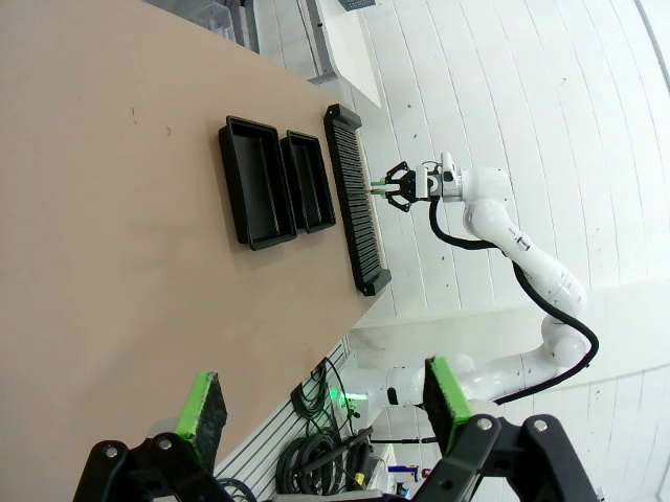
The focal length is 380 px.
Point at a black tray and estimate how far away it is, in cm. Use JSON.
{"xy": [249, 143], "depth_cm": 56.9}
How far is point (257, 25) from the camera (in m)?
2.181
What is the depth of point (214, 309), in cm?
44.8
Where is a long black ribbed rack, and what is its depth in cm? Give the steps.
Location: (371, 277)
Endpoints: (338, 104), (375, 293)
Span in the image = √((375 - 338)² + (293 - 104)²) = 193 px
Physical span ≈ 47.0 cm
Depth = focal length · physical span / span in the image = 380 · 47.0 / 193 = 92.5 cm
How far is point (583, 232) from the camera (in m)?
1.689
